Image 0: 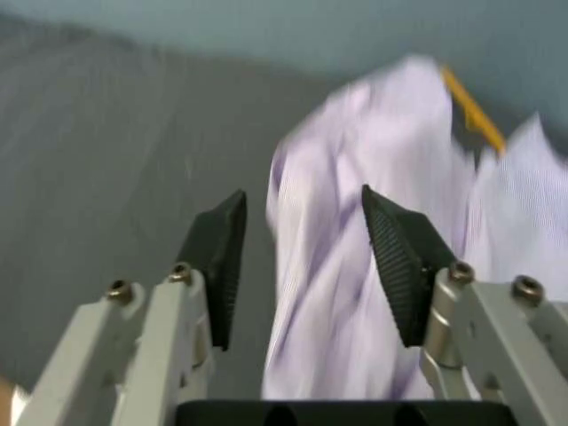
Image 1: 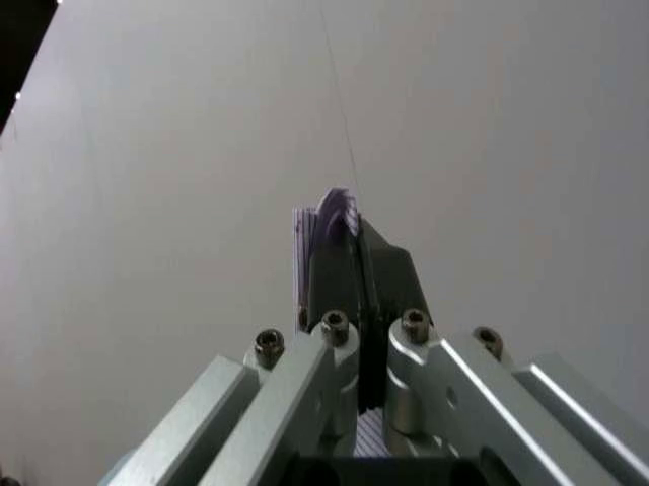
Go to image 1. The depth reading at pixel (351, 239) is 0.139 meters.
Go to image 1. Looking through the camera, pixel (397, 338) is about 0.096 meters away.
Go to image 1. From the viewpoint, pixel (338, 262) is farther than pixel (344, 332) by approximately 0.030 meters.
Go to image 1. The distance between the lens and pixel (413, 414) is 0.095 meters.
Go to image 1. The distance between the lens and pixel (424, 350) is 0.092 meters.
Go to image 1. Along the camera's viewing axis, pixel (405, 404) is 0.095 meters out.
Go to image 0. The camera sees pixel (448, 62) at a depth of 0.528 meters.
